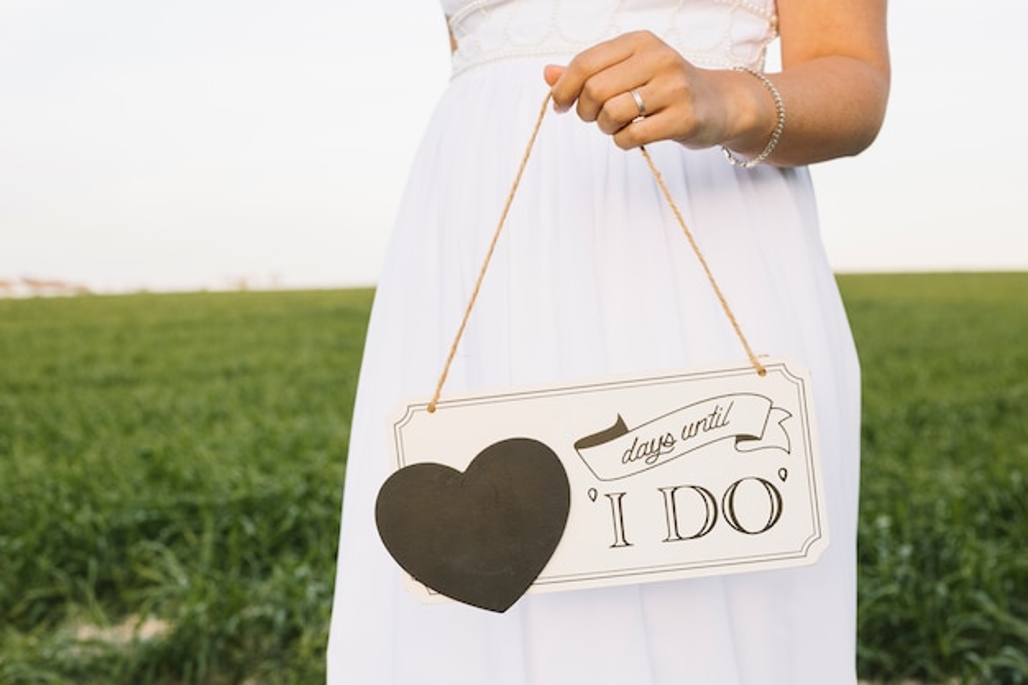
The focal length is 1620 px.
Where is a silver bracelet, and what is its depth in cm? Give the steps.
Location: (774, 135)
Opposite edges: (751, 168), (769, 79)
Size in pixels = √((769 − 751)² + (168 − 79)²) = 91 px
Real size ≈ 6.1 cm
Depth = focal length × real size ÷ size in pixels = 1620 × 6.1 ÷ 91 = 108.6 cm
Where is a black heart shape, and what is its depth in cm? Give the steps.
Location: (478, 521)
Opposite edges: (386, 546), (570, 498)
Size in pixels = √((570 − 386)² + (546 − 498)²) = 190 px
Real size ≈ 11.7 cm
Depth = focal length × real size ÷ size in pixels = 1620 × 11.7 ÷ 190 = 99.8 cm
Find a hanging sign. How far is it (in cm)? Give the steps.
Location: (603, 485)
Opposite edges: (376, 511), (816, 459)
Size in pixels = √((816 − 376)² + (511 − 459)²) = 443 px
Real size ≈ 27.3 cm
Depth = focal length × real size ÷ size in pixels = 1620 × 27.3 ÷ 443 = 99.8 cm
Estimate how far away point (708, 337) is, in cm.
108.1
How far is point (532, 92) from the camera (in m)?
1.15
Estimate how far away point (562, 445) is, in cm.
100.0
